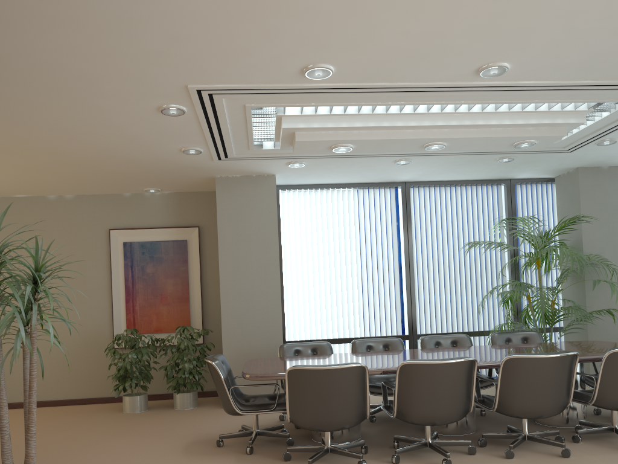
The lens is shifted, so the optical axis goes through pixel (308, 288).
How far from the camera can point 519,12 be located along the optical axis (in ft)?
10.6

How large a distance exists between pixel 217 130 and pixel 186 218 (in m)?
2.94

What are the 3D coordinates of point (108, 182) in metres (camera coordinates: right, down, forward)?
(-2.68, -1.41, 7.10)

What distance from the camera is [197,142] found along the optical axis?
5532mm

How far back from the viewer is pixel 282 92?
4.26 metres

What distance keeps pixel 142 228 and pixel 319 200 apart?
2628 millimetres

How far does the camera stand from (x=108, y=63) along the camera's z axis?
3658mm

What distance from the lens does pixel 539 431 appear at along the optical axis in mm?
5120

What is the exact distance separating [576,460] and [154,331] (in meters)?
5.68

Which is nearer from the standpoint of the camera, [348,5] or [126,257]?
[348,5]

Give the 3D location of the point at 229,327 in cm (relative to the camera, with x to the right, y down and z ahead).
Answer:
(-105, 50, 697)

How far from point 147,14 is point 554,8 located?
7.93 feet

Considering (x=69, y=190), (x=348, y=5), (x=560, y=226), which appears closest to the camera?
(x=348, y=5)

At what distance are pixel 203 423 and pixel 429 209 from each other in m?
4.52

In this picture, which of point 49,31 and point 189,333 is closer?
point 49,31

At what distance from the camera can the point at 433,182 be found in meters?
7.92

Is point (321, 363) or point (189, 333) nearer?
point (321, 363)

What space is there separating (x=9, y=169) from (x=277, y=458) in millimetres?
4608

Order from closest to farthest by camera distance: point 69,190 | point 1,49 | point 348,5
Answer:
point 348,5
point 1,49
point 69,190

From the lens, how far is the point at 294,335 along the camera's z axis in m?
7.79

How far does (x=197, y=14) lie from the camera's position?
3.09m

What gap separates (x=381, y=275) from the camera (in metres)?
7.94

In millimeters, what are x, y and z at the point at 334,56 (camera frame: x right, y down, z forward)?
(178, -1614, 3703)
